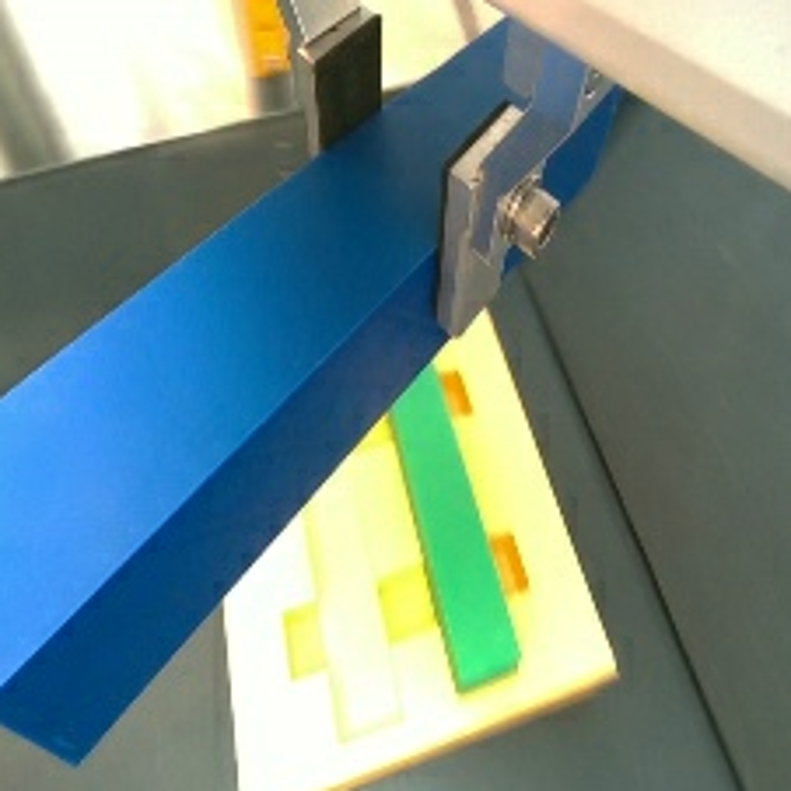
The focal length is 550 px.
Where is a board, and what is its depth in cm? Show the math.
Position in the image: (537, 540)
Endpoints: (225, 621), (554, 502)
Size in pixels = √((554 − 225)² + (621 − 502)²) = 350 px
Physical size ≈ 22.7 cm
Distance = focal length × physical size ÷ size in pixels = 550 × 22.7 ÷ 350 = 35.7 cm
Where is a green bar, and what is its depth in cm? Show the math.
Position in the image: (463, 558)
Endpoints: (420, 536), (481, 519)
Size in pixels = √((481 − 420)² + (536 − 519)²) = 63 px
Physical size ≈ 3.9 cm
Distance = focal length × physical size ÷ size in pixels = 550 × 3.9 ÷ 63 = 34.0 cm
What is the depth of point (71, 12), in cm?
41.9
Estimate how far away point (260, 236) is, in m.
0.121
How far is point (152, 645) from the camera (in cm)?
10.0
